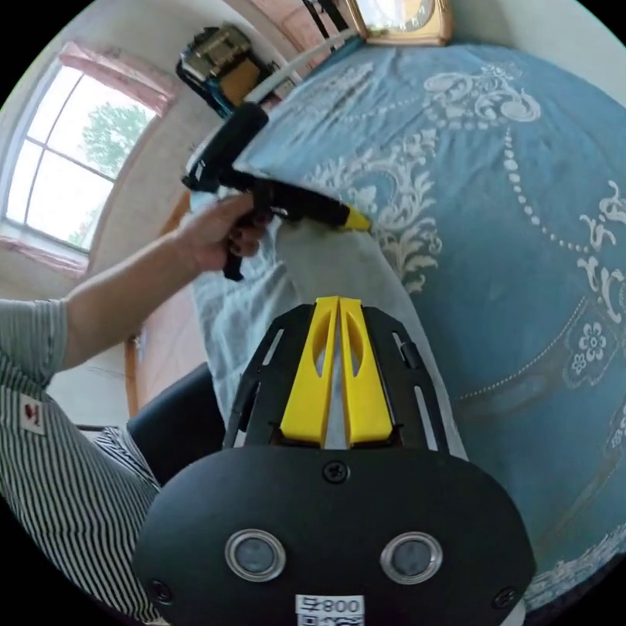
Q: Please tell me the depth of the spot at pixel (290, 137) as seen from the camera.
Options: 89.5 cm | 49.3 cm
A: 49.3 cm
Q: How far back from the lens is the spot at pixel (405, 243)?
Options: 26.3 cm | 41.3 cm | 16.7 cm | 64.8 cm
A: 26.3 cm
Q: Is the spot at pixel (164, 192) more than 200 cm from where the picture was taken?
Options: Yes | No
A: Yes
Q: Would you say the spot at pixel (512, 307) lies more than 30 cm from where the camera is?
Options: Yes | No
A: No
